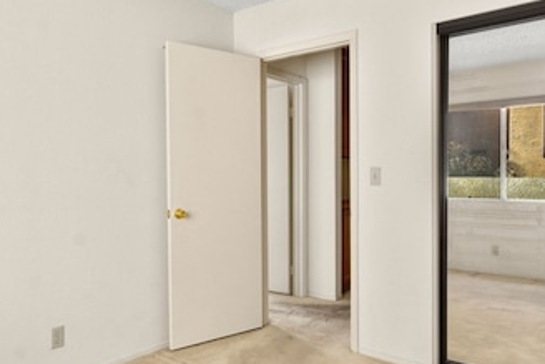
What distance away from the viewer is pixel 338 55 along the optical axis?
4.37 m

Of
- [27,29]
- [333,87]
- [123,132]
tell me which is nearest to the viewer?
[27,29]

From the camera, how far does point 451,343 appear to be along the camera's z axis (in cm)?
294

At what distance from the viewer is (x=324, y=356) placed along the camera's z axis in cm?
313

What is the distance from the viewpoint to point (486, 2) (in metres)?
2.70

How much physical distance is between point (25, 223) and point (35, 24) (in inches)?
42.6

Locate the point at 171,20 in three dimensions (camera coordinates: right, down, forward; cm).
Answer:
(-71, -113, 335)

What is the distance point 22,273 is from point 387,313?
219cm

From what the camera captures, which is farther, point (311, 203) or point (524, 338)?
point (311, 203)

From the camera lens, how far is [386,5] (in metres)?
3.05

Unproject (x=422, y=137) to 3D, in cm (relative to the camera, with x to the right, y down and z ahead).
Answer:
(90, -27, 290)

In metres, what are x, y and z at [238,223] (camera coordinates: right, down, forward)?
(-0.26, 0.31, 3.56)

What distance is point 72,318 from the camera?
8.94ft

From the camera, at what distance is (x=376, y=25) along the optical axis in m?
3.09

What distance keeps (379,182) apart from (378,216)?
0.74ft

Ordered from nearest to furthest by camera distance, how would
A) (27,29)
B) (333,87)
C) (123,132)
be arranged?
(27,29) → (123,132) → (333,87)

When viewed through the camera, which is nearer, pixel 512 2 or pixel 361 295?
pixel 512 2

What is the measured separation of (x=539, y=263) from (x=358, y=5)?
192 centimetres

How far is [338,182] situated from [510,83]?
75.1 inches

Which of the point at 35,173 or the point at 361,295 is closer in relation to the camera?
the point at 35,173

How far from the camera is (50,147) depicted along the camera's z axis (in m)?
2.62

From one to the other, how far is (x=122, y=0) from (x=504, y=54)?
7.68ft

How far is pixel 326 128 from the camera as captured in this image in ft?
14.7
